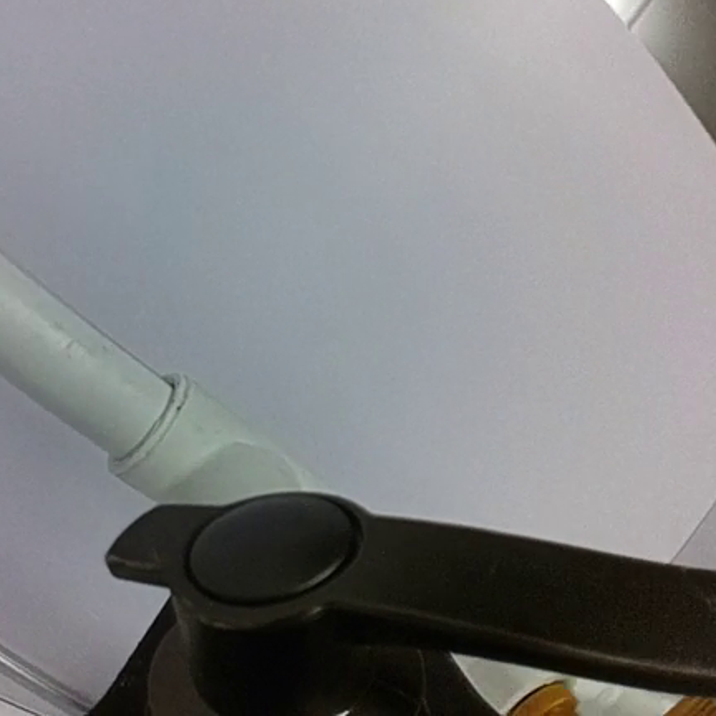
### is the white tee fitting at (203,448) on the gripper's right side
no

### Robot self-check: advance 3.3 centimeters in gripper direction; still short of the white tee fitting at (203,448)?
yes

